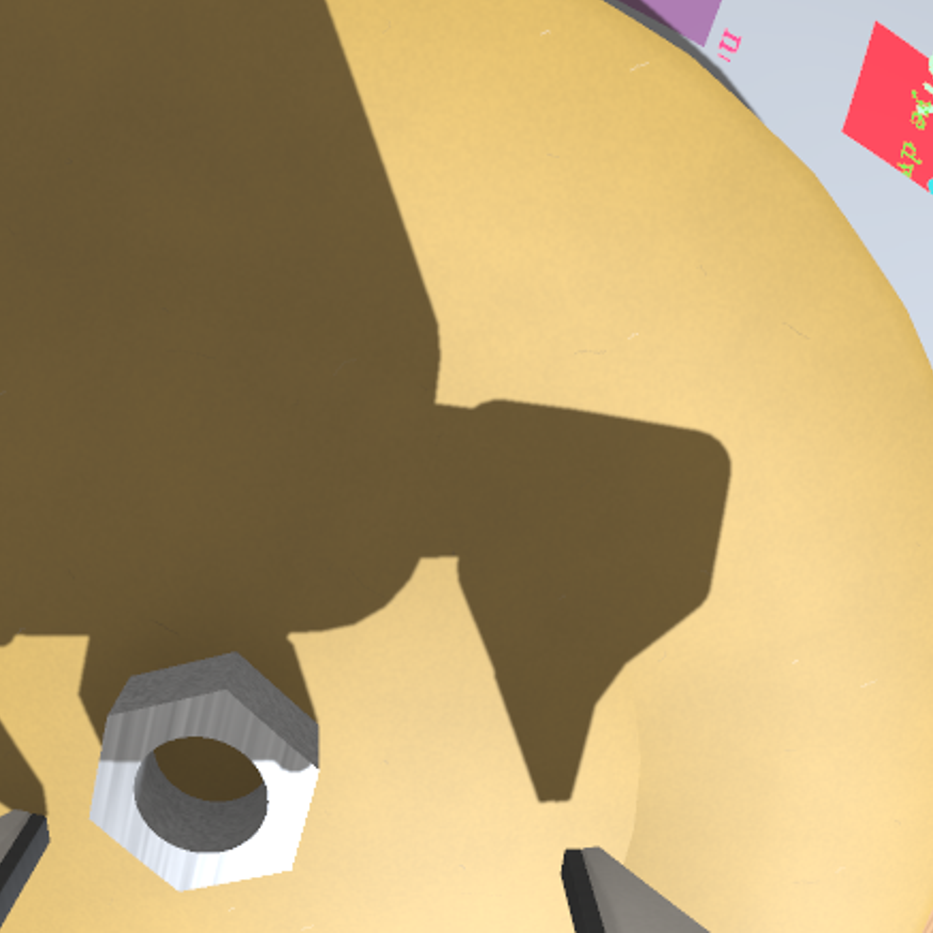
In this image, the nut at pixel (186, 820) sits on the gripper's left.
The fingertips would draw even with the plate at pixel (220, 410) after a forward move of 1.1cm.
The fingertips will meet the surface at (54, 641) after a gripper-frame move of 3.2cm to the left, 2.8cm up and 0.6cm forward.
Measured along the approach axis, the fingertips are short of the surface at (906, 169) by 2.7cm.
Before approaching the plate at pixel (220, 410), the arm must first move 0.9cm to the left and 5.8cm up.
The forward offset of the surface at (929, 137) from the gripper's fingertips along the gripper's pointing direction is 2.8cm.
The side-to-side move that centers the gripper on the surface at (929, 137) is 9.7cm to the right.
